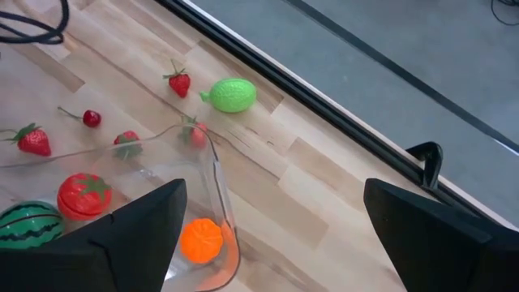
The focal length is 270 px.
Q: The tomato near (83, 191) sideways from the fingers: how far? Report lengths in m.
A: left 0.207 meters
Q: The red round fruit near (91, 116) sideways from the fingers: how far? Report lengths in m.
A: left 0.237 meters
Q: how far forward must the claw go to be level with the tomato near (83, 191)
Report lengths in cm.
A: approximately 16.1 centimeters
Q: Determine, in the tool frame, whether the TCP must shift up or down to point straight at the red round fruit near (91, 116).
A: down
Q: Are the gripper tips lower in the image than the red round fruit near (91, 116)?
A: yes
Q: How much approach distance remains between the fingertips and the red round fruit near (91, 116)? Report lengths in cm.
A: approximately 25.0 centimeters
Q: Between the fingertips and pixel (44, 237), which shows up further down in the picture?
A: pixel (44, 237)
